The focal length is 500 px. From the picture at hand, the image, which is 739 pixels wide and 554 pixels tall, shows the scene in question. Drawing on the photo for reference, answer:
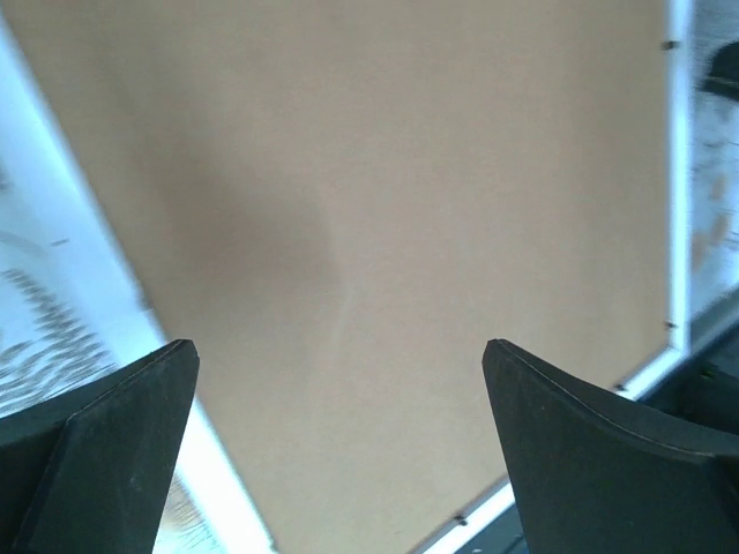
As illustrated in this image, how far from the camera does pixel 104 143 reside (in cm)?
15.2

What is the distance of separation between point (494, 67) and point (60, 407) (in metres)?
0.22

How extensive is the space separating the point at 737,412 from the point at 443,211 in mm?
341

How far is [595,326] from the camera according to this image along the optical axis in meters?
0.32

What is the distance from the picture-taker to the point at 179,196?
0.17 m

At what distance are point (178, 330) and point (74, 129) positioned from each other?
0.08 metres

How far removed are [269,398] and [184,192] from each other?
0.09 m

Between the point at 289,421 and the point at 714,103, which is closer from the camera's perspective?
the point at 289,421

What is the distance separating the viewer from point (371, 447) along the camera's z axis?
0.800 feet

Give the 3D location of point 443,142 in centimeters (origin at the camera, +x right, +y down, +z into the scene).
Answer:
(3.3, -6.0, 22.2)

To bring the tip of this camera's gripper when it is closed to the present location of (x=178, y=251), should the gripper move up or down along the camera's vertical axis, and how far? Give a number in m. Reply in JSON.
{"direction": "up", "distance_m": 0.030}

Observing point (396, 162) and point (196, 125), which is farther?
point (396, 162)

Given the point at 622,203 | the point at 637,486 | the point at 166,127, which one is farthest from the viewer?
the point at 622,203

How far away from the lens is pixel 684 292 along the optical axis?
14.47 inches

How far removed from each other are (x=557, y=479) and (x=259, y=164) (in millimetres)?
139

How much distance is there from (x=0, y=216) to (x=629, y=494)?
0.616 feet

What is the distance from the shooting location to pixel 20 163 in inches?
6.17

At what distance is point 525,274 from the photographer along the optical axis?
272 millimetres

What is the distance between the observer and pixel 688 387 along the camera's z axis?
435mm

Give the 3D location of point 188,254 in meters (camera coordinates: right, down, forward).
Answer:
(-0.065, -0.008, 0.175)

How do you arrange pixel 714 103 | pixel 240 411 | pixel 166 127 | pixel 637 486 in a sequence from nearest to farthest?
pixel 637 486 → pixel 166 127 → pixel 240 411 → pixel 714 103

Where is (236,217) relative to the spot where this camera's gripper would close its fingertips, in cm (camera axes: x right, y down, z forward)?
(-4.1, -4.2, 3.2)

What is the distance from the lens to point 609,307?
32.4cm

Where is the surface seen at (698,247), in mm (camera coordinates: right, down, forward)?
(265, -24, 409)

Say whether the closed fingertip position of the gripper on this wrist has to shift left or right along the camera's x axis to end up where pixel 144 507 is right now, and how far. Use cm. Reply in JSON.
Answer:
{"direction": "left", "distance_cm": 4.2}

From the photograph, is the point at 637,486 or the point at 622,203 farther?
the point at 622,203

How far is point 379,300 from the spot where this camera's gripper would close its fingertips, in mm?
77
